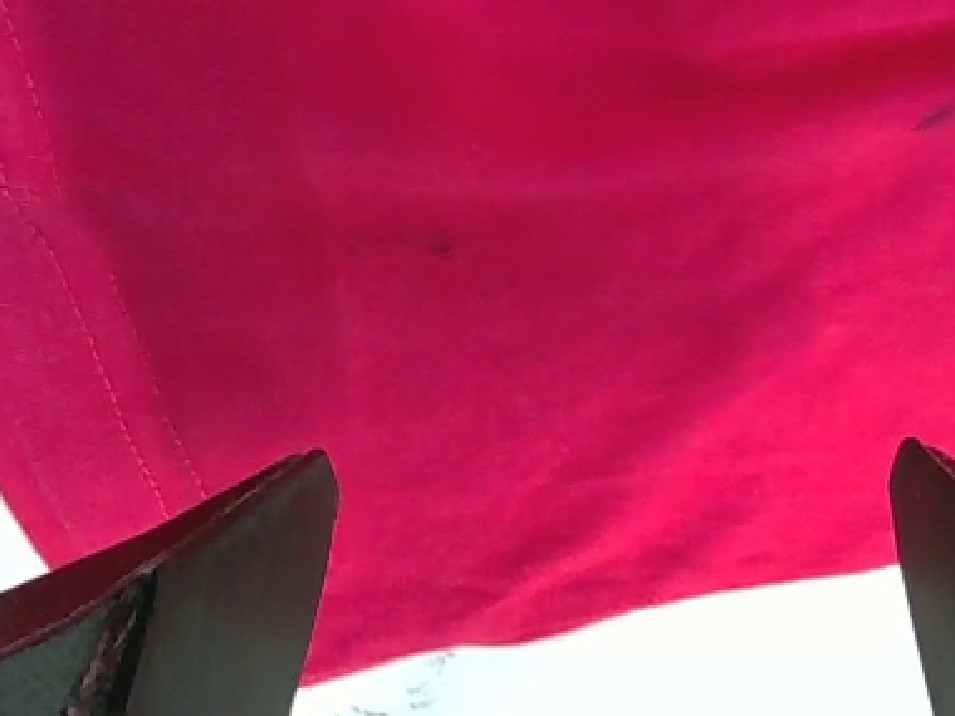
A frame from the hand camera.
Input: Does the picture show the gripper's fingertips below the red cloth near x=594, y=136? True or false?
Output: True.
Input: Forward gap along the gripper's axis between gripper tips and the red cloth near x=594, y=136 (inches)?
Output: The red cloth near x=594, y=136: 1.4 inches.
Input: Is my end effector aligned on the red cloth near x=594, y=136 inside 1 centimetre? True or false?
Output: False.
